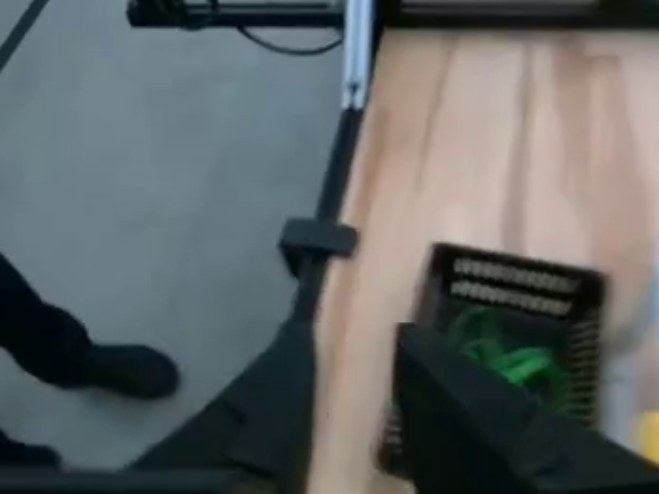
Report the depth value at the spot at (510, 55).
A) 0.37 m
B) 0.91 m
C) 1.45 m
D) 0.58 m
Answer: D
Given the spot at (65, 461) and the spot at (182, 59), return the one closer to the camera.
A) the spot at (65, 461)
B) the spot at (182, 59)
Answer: A
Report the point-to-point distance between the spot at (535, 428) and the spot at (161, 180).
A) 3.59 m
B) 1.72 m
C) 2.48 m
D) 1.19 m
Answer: B
